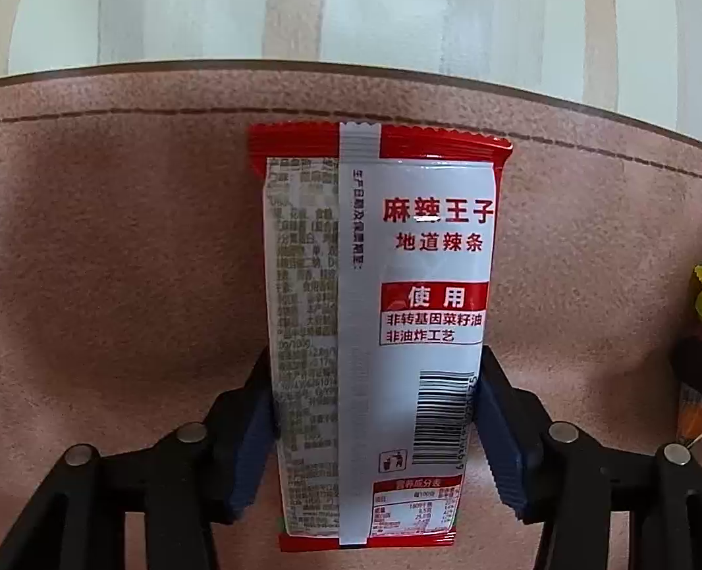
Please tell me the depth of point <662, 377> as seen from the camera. Looks like 14.9 cm.
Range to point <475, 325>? Roughly 9.8 cm from the viewpoint.
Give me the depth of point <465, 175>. The depth is 8.8 cm.
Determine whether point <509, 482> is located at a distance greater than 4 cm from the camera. yes
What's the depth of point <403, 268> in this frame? It's about 9.3 cm away.
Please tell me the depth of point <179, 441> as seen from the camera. Somewhere near 7.6 cm.
